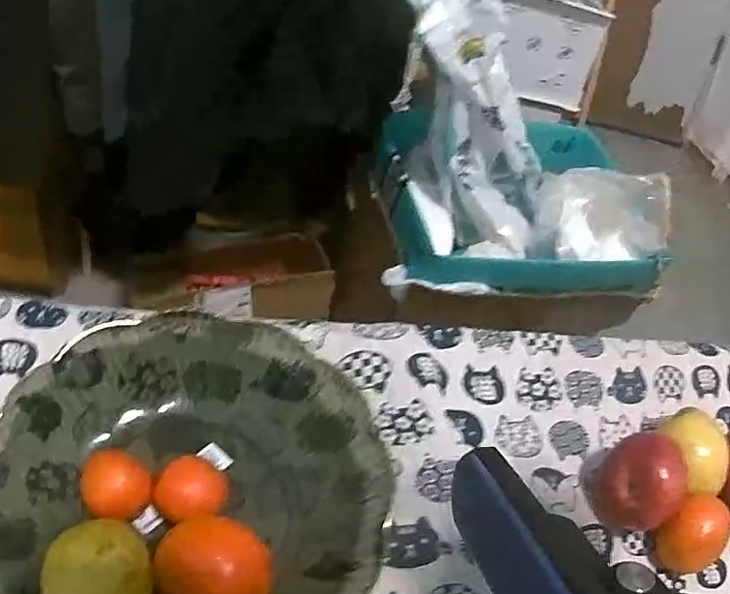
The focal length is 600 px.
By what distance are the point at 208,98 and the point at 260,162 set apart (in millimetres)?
179

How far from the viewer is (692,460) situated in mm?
404

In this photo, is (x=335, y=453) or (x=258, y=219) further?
(x=258, y=219)

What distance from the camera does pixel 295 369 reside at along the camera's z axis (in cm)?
41.0

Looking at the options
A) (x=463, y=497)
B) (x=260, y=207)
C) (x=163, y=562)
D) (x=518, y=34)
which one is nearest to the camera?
(x=463, y=497)

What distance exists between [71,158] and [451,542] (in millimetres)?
554

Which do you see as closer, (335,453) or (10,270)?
(335,453)

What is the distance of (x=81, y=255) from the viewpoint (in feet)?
2.951

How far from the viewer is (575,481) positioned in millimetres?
425

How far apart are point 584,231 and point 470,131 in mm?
187

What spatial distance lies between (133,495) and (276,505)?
93 mm

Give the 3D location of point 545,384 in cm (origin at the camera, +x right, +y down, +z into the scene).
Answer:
(15.0, 7.0, 46.8)

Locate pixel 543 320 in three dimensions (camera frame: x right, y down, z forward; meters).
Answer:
(0.215, 0.028, 0.686)

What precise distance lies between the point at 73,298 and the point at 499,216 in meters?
0.660

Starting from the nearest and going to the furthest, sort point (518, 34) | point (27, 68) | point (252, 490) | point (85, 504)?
point (85, 504) → point (252, 490) → point (27, 68) → point (518, 34)

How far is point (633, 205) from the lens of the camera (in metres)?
0.667

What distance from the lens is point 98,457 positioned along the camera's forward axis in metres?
0.313

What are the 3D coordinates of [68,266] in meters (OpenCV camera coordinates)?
(-0.473, -0.048, 0.868)

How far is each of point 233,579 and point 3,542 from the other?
0.494 ft

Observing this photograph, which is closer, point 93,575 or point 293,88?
point 93,575

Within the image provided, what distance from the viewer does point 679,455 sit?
0.381 meters

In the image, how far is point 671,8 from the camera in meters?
1.537

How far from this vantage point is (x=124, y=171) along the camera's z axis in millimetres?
627
